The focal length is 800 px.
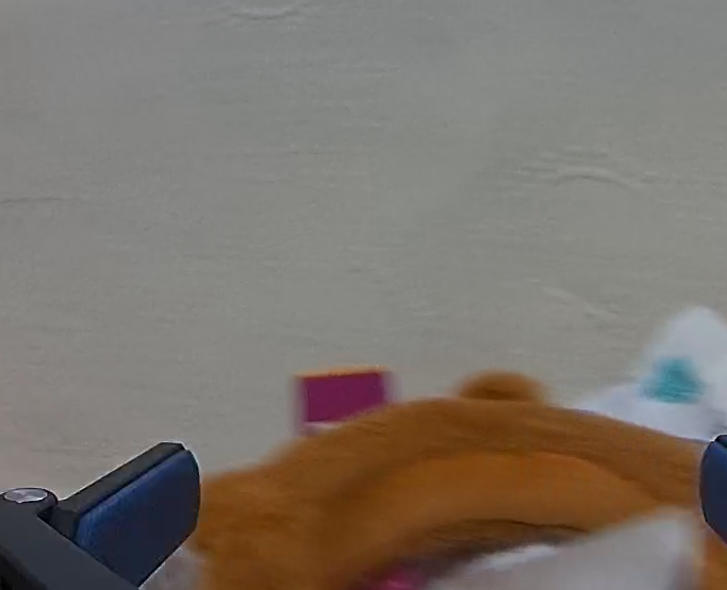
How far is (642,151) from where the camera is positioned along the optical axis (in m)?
0.45

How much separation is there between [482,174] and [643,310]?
128 millimetres

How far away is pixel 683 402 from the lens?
34.7 centimetres

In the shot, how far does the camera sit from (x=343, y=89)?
0.49 metres

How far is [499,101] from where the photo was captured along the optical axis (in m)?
0.47

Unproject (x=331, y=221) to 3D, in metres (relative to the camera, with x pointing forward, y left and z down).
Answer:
(0.494, 0.020, -0.045)

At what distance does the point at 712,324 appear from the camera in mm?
357

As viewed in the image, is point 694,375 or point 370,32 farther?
point 370,32

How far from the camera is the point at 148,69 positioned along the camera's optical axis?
512 millimetres

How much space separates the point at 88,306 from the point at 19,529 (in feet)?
1.56

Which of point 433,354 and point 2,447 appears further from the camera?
point 2,447

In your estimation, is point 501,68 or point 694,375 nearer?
point 694,375

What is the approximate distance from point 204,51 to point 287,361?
211mm

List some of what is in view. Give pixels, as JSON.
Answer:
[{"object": "orange plush toy", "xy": [453, 472]}]

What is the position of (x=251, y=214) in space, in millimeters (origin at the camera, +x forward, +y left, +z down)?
(505, 72, -51)

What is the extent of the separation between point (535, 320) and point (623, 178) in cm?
10.1

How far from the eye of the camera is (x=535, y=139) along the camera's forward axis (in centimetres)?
46.3

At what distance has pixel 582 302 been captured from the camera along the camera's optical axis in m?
0.46
